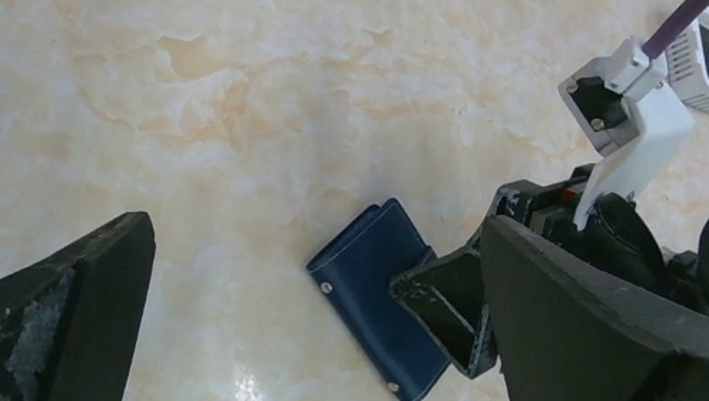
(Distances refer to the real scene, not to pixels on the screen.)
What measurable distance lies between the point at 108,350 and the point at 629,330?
9.0 centimetres

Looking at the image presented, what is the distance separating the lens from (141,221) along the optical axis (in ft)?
0.461

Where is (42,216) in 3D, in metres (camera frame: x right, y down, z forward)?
(-0.157, 0.008, 0.300)

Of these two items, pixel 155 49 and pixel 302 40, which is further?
pixel 302 40

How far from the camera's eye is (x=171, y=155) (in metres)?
0.343

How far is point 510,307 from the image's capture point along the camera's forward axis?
0.422 ft

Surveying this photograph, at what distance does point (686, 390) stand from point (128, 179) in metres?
0.304

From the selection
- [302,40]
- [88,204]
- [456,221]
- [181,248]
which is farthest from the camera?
[456,221]

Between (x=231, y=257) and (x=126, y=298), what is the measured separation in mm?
223

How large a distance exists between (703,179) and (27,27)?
0.619m

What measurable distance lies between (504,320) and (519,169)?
37.8 cm

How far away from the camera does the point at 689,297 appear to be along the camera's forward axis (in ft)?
0.861

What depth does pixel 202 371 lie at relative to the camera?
0.330 meters

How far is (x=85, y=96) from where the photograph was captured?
32.3 cm

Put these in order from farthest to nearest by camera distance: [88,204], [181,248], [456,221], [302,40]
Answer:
[456,221], [302,40], [181,248], [88,204]

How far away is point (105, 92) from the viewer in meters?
0.329

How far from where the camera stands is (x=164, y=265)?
329 millimetres

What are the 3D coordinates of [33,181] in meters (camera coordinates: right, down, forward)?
(-0.162, -0.010, 0.301)

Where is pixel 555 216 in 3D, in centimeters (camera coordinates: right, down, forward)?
(8.6, 0.7, 27.6)

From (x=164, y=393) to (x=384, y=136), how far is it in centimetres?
21.6

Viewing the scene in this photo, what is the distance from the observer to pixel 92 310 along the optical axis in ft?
0.356

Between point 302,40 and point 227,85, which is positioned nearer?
point 227,85

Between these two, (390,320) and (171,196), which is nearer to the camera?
(171,196)
